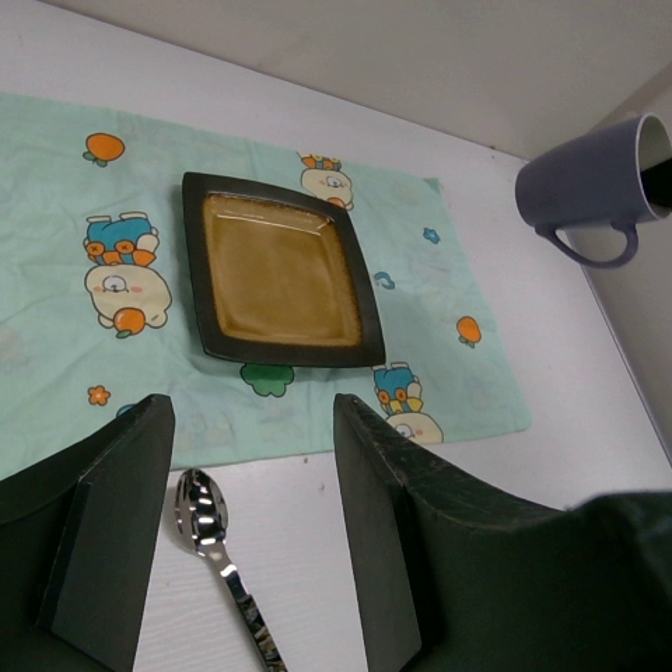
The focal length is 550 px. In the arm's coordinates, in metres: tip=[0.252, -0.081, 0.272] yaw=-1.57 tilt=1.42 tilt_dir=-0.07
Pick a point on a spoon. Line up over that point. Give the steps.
Spoon: at (200, 507)
Where the gripper would land: (83, 550)
Offset right in the picture ≈ 0.072 m
Offset up in the picture ≈ 0.031 m
Picture right, in the arm's axes = (cos(yaw), sin(yaw)) = (cos(-1.57), sin(-1.57)) = (0.001, -1.000)
Picture up, in the arm's axes = (-sin(yaw), cos(yaw)) = (1.000, 0.001)
Move = offset right * picture right + offset up * picture up = 0.072 * (0.001, -1.000) + 0.031 * (1.000, 0.001) = (0.031, -0.072) m
Target = tip + move = (0.252, -0.081) + (0.031, -0.072) = (0.283, -0.153) m
Distance to move = sqrt(0.031^2 + (-0.072)^2) = 0.078 m
Lined up already (within 0.02 m)? 0.078 >= 0.02, so no
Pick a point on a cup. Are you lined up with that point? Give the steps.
Cup: at (583, 182)
Where the gripper would land: (83, 550)
Offset right in the picture ≈ 0.301 m
Offset up in the picture ≈ 0.262 m
Picture right, in the arm's axes = (cos(yaw), sin(yaw)) = (cos(-1.57), sin(-1.57)) = (0.001, -1.000)
Picture up, in the arm's axes = (-sin(yaw), cos(yaw)) = (1.000, 0.001)
Move = offset right * picture right + offset up * picture up = 0.301 * (0.001, -1.000) + 0.262 * (1.000, 0.001) = (0.262, -0.301) m
Target = tip + move = (0.252, -0.081) + (0.262, -0.301) = (0.514, -0.382) m
Distance to move = sqrt(0.262^2 + (-0.301)^2) = 0.399 m
Lined up (within 0.02 m)? 0.399 >= 0.02, so no
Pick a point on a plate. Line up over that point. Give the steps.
Plate: at (277, 269)
Where the gripper would land: (83, 550)
Offset right in the picture ≈ 0.140 m
Offset up in the picture ≈ 0.271 m
Picture right, in the arm's axes = (cos(yaw), sin(yaw)) = (cos(-1.57), sin(-1.57)) = (0.001, -1.000)
Picture up, in the arm's axes = (-sin(yaw), cos(yaw)) = (1.000, 0.001)
Move = offset right * picture right + offset up * picture up = 0.140 * (0.001, -1.000) + 0.271 * (1.000, 0.001) = (0.271, -0.140) m
Target = tip + move = (0.252, -0.081) + (0.271, -0.140) = (0.523, -0.221) m
Distance to move = sqrt(0.271^2 + (-0.140)^2) = 0.305 m
Lined up already (within 0.02 m)? 0.305 >= 0.02, so no
